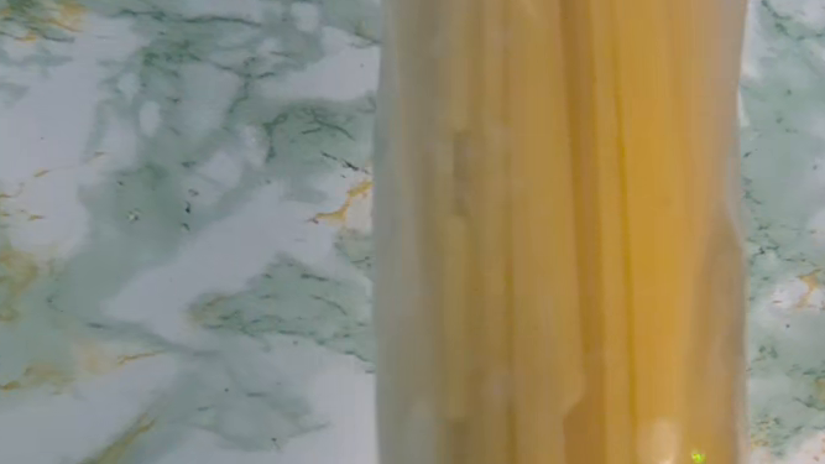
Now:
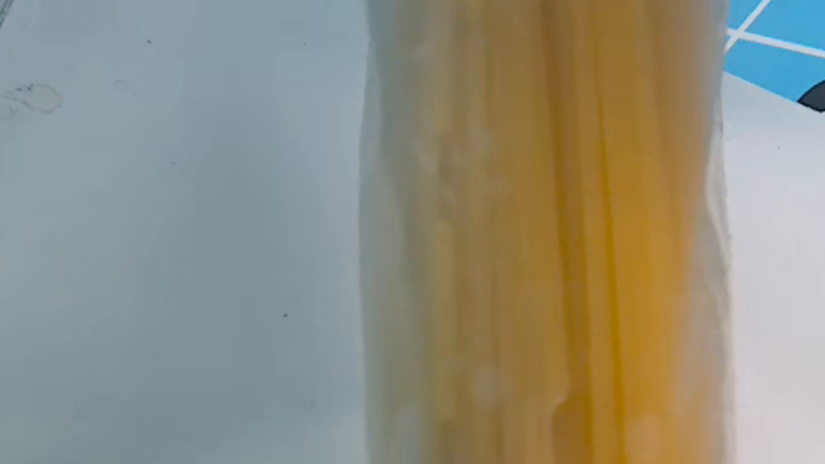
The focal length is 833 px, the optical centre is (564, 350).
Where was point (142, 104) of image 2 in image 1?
out of view
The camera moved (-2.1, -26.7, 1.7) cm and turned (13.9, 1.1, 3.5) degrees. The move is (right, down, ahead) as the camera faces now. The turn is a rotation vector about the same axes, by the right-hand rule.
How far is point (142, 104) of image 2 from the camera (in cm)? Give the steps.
Match in image 1: out of view, so can't triangulate
Depth: about 17.8 cm
